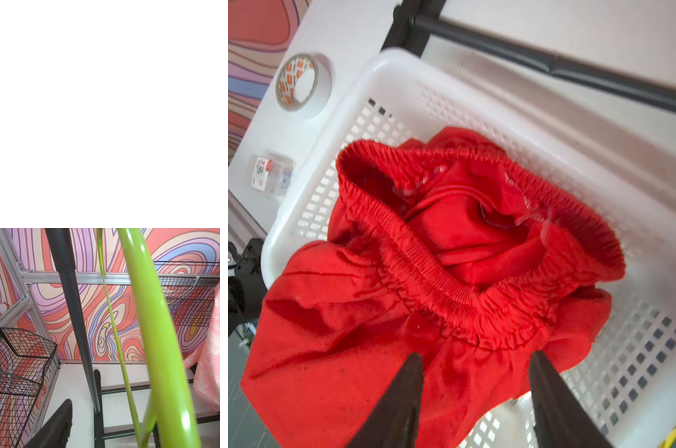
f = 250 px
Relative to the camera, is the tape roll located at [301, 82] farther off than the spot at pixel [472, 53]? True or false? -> true
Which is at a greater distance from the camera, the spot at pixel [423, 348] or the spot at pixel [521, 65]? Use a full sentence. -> Seen from the camera, of the spot at pixel [423, 348] and the spot at pixel [521, 65] the further one is the spot at pixel [521, 65].
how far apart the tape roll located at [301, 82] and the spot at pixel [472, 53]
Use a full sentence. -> Measured in 3D, the distance from the tape roll located at [301, 82] to the spot at pixel [472, 53] is 0.310 meters.
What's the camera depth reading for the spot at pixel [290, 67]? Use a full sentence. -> The camera is separated from the spot at pixel [290, 67] by 0.447 meters.
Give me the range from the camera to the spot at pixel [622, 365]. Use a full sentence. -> The depth at the spot at pixel [622, 365] is 0.169 meters.
